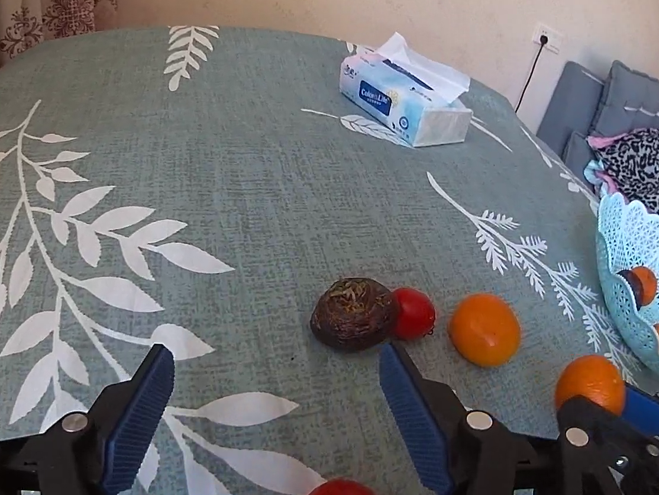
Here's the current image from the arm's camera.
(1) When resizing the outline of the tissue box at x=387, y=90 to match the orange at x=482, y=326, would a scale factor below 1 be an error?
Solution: no
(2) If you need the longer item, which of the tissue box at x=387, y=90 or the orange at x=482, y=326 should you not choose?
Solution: the orange
